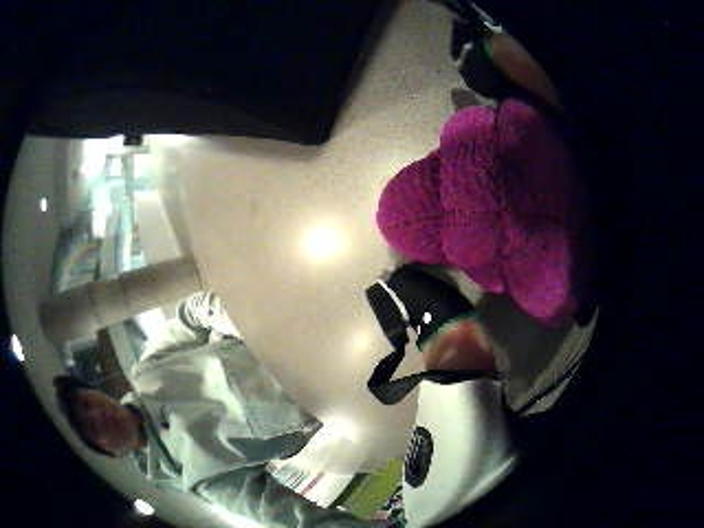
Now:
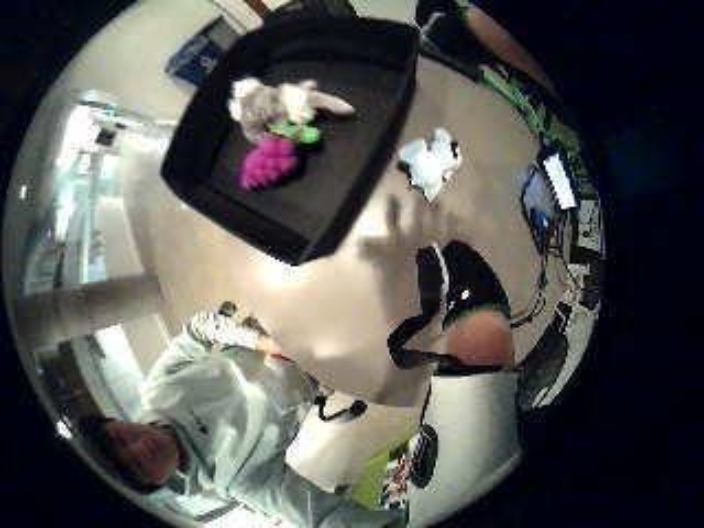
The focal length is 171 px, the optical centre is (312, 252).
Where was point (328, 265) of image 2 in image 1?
[315, 184]
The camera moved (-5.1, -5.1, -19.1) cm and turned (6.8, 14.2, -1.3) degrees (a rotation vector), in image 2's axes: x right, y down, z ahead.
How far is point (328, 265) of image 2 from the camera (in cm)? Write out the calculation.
Match in image 1: (315, 184)
Lens distortion: small
Without the rotation = (315, 184) rotated by (-6.8, -14.2, 1.3) degrees = (274, 205)
Disparity in y = 205 - 265 = -60 px
Pixels from centre = 205 - 252 = -47 px
Depth = (focal length * move down - pixels from centre * move ahead) / disparity = (171 * (-5.1) - (-47) * (-19.1)) / (-60) = (-872.1 - 897.7) / (-60) = -1769.8 / (-60) = 29.5 cm
